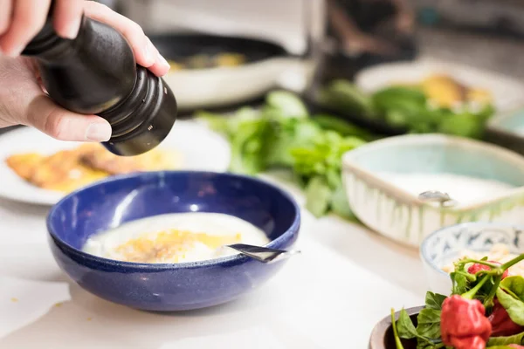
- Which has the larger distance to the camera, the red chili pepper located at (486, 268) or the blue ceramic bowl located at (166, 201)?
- the blue ceramic bowl
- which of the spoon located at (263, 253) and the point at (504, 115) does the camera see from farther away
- the point at (504, 115)
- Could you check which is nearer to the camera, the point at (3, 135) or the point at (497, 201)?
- the point at (497, 201)
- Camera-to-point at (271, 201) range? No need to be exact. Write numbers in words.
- eighty-one centimetres
